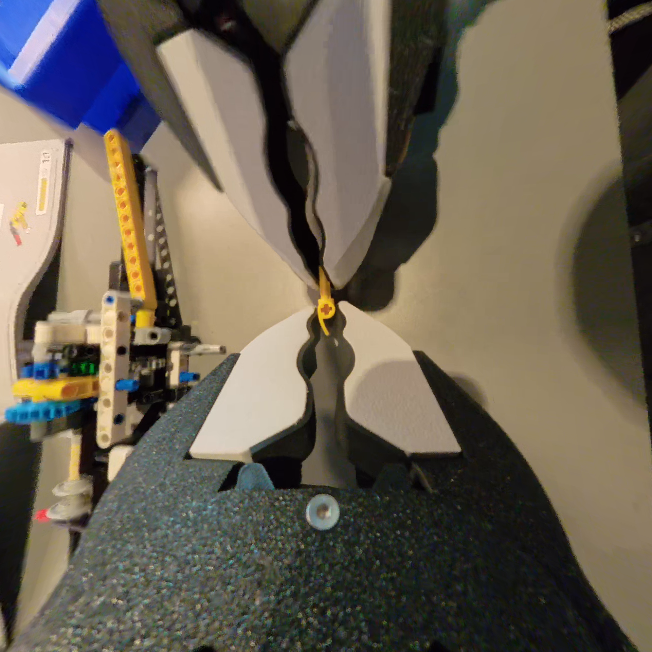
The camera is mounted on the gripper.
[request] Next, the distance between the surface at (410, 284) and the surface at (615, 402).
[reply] Approx. 0.105 m.
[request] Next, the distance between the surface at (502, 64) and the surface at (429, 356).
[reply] Approx. 0.153 m.
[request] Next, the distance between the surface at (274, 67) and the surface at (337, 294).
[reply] Approx. 0.093 m.
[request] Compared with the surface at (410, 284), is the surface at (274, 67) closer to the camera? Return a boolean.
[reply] True
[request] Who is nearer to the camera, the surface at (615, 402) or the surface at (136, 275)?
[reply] The surface at (615, 402).
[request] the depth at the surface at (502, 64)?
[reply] Approx. 0.140 m.
